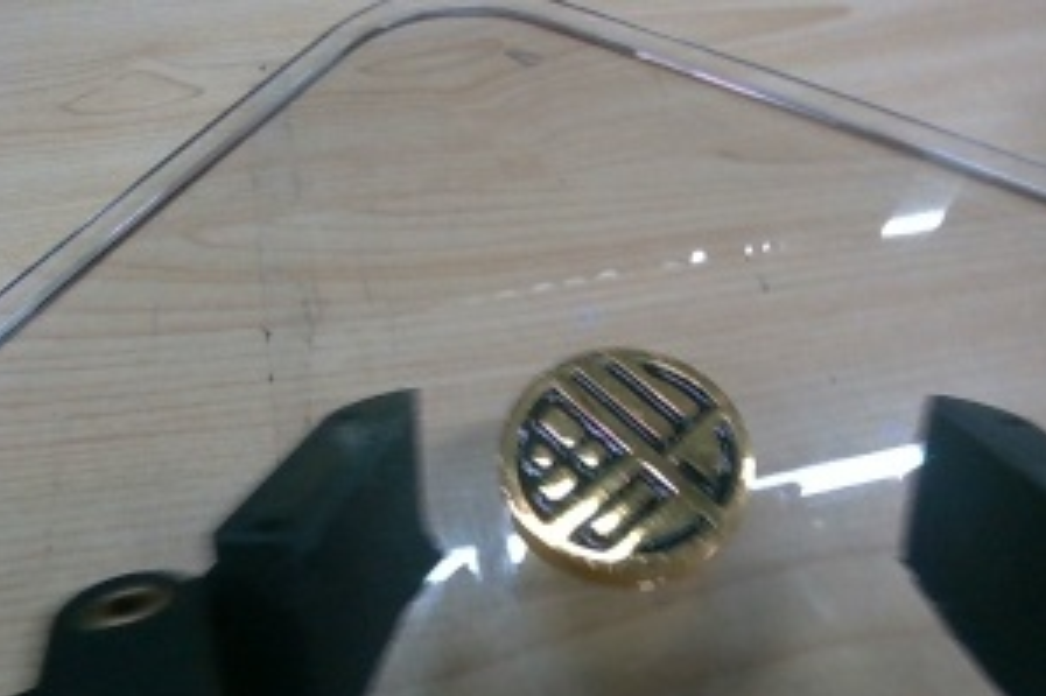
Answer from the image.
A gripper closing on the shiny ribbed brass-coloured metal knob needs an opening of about 32 mm.
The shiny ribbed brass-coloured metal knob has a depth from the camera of 99 mm.
